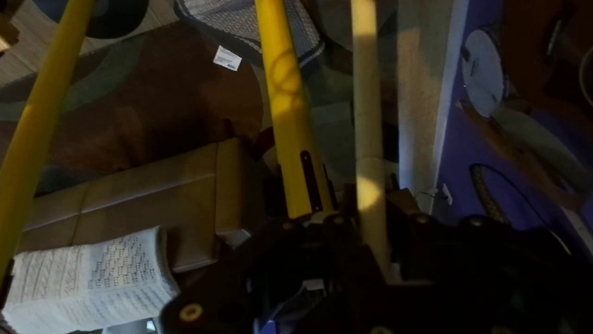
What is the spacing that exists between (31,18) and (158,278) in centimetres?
98.8

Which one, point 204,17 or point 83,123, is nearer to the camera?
point 204,17

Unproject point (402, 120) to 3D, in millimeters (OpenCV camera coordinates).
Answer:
(576, -274, 1898)

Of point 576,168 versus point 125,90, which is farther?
point 125,90

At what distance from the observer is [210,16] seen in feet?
3.641

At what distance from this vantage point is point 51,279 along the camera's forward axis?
1261 mm

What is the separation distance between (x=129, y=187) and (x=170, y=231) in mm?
374

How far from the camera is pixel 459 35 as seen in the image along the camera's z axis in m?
1.368

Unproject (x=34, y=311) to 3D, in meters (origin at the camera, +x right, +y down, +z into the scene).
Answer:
(-0.946, 0.507, 1.220)

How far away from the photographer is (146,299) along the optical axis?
3.925ft

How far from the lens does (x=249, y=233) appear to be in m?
1.371

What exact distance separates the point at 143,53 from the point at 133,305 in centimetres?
94.1

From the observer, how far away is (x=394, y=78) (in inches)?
63.85

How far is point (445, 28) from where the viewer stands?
1.422 meters

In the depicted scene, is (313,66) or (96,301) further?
(313,66)

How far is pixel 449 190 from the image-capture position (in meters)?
2.220

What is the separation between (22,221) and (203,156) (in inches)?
37.13

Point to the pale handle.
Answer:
(368, 115)
